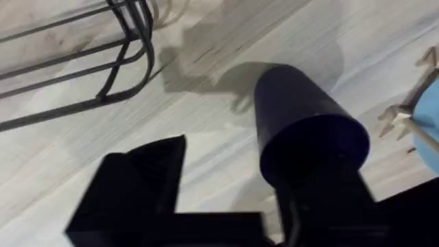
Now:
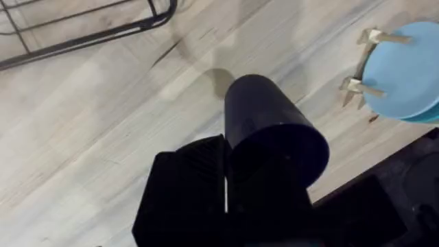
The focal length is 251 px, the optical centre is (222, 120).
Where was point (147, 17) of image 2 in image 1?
[115, 34]
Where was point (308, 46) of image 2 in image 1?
[347, 69]
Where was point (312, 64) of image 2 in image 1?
[349, 91]
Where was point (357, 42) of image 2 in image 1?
[416, 64]
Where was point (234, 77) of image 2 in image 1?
[243, 107]
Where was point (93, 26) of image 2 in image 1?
[38, 47]
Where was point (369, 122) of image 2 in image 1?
[407, 152]
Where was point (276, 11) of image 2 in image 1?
[309, 22]
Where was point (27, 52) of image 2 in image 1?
out of view
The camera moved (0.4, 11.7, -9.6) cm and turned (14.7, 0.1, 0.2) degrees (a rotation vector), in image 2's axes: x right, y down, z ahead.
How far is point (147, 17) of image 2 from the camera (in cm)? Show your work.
Same point in image 1: (115, 34)
Lens distortion: small
Corrected for the turn = (115, 34) rotated by (-14.7, -0.1, -0.2) degrees = (120, 102)
Disparity in y = 102 - 17 = 85 px
Pixels from centre = 102 - 120 = -18 px
Depth = (focal length * move down - pixels from centre * move ahead) / disparity = (251 * 11.7 - (-18) * (-9.6)) / 85 = (2936.7 - 172.8) / 85 = 2763.9 / 85 = 32.5 cm
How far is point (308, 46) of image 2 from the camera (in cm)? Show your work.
Same point in image 1: (347, 69)
Lens distortion: small
Corrected for the turn = (347, 69) rotated by (-14.7, -0.1, -0.2) degrees = (344, 134)
Disparity in y = 134 - 46 = 88 px
Pixels from centre = 134 - 120 = 14 px
Depth = (focal length * move down - pixels from centre * move ahead) / disparity = (251 * 11.7 - 14 * (-9.6)) / 88 = (2936.7 - (-134.4)) / 88 = 3071.1 / 88 = 34.9 cm
